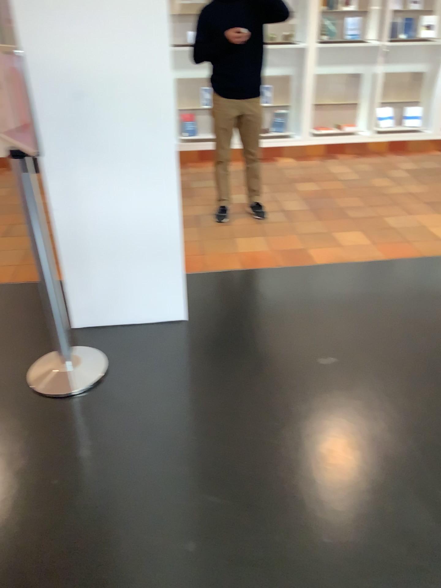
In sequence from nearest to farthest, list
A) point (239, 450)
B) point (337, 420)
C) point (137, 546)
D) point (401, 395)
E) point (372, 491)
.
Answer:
point (137, 546)
point (372, 491)
point (239, 450)
point (337, 420)
point (401, 395)

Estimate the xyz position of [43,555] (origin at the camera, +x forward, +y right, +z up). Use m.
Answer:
(1.50, -0.54, -0.83)

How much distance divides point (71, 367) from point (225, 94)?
7.26 ft

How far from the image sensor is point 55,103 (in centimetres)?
206

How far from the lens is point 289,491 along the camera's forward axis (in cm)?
169

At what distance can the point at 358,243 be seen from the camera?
3510 mm

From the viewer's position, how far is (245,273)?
123 inches

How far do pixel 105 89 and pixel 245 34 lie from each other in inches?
61.9

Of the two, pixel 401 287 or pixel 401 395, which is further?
pixel 401 287

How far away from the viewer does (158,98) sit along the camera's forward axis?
209cm

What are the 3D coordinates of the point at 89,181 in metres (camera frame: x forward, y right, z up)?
(2.23, -0.60, 0.49)

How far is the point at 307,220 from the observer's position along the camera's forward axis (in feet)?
12.8

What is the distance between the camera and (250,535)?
155 centimetres

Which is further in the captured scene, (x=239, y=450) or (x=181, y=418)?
(x=181, y=418)

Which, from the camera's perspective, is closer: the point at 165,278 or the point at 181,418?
the point at 181,418

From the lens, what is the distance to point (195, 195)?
455cm

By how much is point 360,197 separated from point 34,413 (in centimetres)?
338

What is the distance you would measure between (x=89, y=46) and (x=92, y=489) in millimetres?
1703

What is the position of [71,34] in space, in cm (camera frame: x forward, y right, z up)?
(193, -59, 101)

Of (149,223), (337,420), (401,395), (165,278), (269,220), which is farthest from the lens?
(269,220)

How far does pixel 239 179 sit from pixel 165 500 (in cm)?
355

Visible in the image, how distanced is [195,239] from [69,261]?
1.35m

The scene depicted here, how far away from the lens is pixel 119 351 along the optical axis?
243cm
